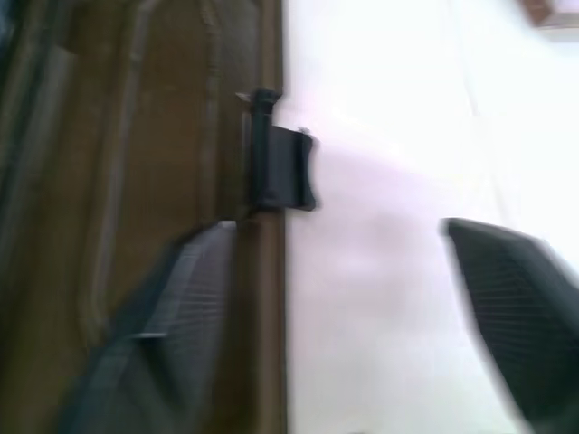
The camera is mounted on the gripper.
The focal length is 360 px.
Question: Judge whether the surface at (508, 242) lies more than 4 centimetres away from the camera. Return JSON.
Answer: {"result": true}

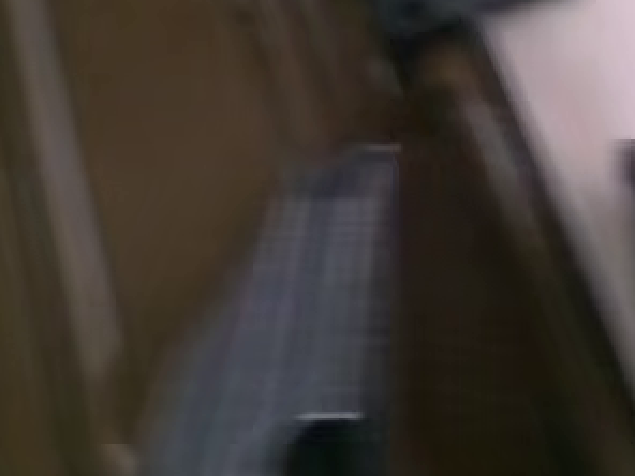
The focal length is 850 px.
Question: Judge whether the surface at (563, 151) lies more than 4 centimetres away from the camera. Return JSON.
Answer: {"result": true}

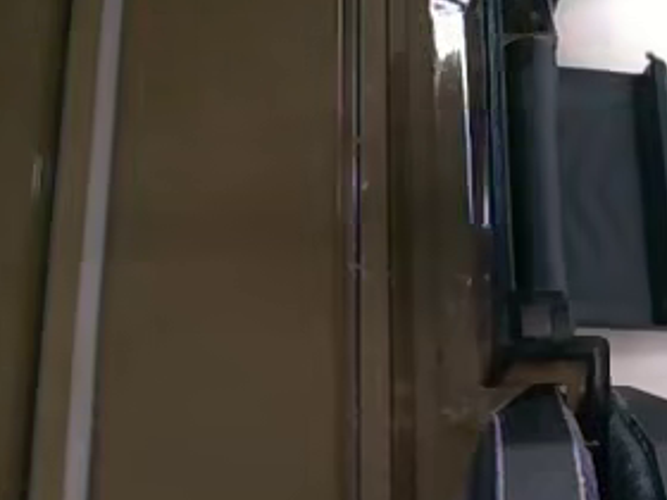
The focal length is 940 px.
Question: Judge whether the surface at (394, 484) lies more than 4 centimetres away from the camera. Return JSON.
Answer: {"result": true}

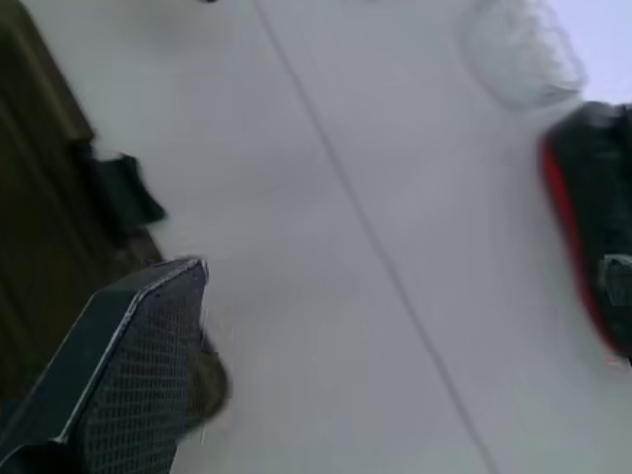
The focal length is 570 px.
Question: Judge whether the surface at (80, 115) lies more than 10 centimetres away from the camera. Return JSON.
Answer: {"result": true}

